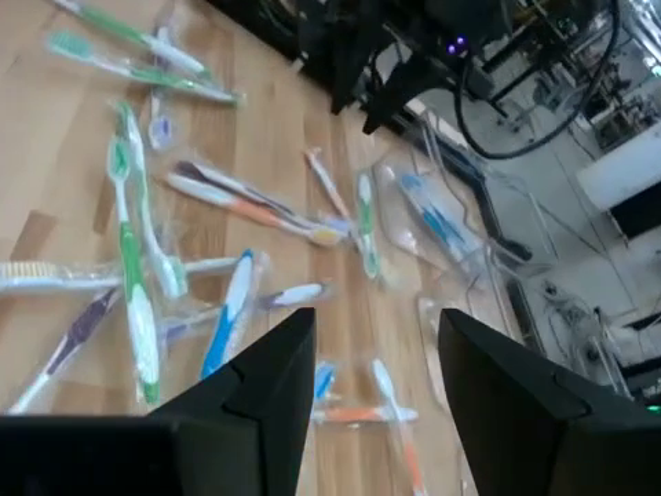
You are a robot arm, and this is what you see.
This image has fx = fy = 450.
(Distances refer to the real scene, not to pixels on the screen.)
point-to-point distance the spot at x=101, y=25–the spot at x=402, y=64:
27 centimetres
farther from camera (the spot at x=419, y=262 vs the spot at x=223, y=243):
the spot at x=419, y=262
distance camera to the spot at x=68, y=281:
26 centimetres
